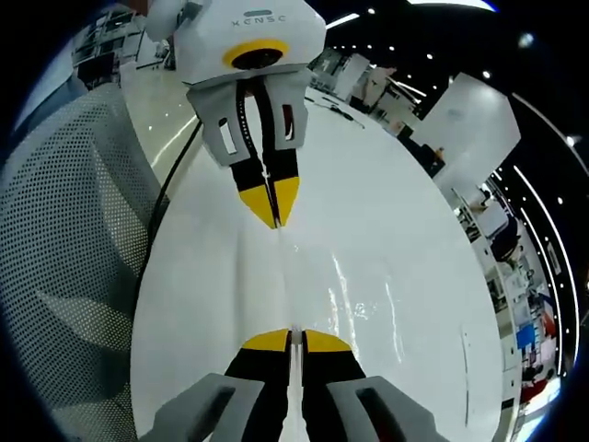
Tell me the distance from the viewpoint to the bag at (354, 295). Report lengths in cm.
Approx. 23.2 cm
Depth of the surface at (385, 191) from the viewer? Report lengths in cm.
Approx. 46.9 cm
Give me the depth of the surface at (346, 293). Report lengths in cm.
Approx. 22.8 cm
How much distance separates the camera from the surface at (433, 258)? Report lengths in cm.
Approx. 39.3 cm
I want to know how far the surface at (304, 315) is from the camera. Report lengths in cm.
Approx. 19.0 cm
Say which is more distant from the camera: the surface at (398, 102) or the surface at (239, 120).
The surface at (398, 102)
Say the depth of the surface at (276, 309). Report lengths in cm.
Approx. 18.2 cm
